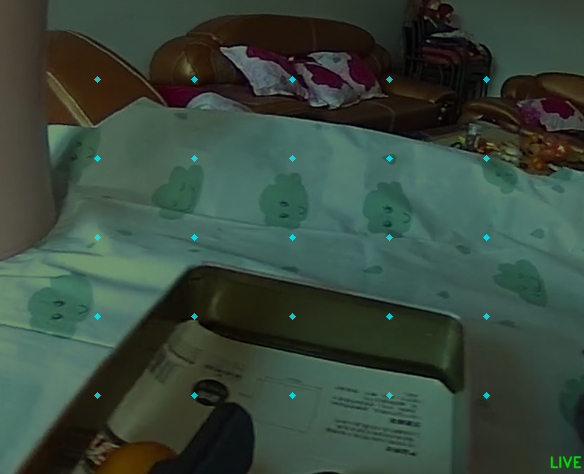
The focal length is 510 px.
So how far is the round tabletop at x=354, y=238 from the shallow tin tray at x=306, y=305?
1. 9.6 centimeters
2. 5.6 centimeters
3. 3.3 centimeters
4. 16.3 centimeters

4

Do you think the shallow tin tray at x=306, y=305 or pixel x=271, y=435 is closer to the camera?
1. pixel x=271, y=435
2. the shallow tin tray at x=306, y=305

1

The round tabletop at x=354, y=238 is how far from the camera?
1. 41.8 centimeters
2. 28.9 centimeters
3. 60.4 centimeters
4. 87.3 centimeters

1

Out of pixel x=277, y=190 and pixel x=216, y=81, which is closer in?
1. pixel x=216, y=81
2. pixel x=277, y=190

2

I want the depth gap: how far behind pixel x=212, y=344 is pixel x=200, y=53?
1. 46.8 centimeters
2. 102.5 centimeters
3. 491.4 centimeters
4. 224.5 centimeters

4

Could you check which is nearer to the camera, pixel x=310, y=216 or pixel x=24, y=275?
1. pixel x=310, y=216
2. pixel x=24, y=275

2

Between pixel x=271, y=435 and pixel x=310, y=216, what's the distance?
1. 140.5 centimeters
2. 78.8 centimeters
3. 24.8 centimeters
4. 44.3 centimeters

3

